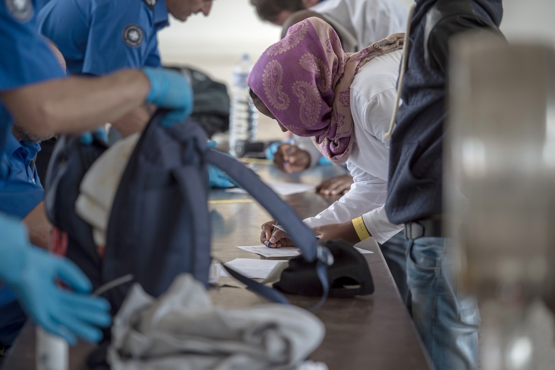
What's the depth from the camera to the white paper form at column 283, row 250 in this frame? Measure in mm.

It's 2230 mm away.

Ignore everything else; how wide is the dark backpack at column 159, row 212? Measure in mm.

286 mm

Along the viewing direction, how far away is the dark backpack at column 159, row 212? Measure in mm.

Maybe 1581 mm.

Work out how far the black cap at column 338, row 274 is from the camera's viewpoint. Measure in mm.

Approximately 1844 mm.

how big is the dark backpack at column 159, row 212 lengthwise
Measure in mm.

Around 458 mm long.

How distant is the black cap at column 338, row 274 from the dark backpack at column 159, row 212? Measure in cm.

Estimated: 41.5 cm.

